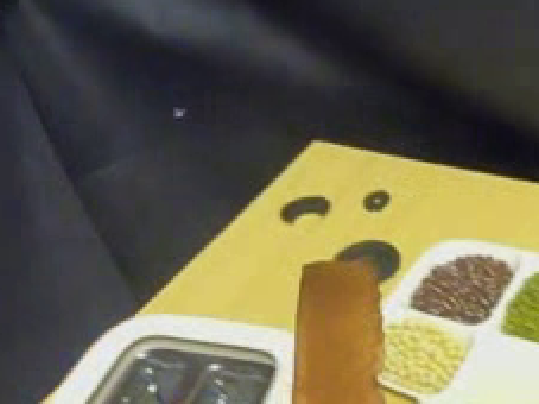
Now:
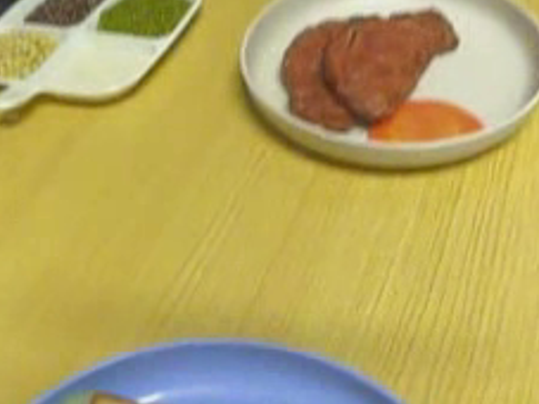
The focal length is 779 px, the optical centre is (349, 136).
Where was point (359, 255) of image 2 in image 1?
out of view
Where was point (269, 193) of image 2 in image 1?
out of view
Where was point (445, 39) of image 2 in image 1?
out of view
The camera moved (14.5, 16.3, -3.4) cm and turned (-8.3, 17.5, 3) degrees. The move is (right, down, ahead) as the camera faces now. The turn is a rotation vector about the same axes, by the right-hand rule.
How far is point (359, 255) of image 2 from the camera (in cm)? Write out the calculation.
Match in image 1: out of view, so can't triangulate
Depth: about 40.4 cm
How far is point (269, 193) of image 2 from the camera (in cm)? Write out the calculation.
Match in image 1: out of view, so can't triangulate
Depth: about 44.5 cm
